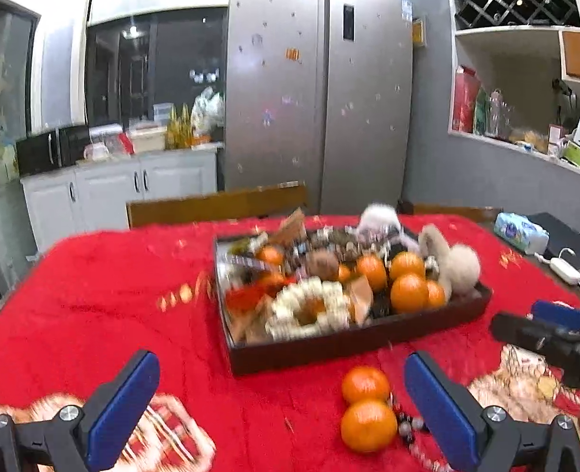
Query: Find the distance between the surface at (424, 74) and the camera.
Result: about 1196 millimeters
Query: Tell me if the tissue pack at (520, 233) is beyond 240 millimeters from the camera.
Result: yes
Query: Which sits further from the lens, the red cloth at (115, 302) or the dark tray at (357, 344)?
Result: the red cloth
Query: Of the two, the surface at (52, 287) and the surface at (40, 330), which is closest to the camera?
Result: the surface at (40, 330)
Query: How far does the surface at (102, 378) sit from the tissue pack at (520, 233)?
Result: about 821 millimeters
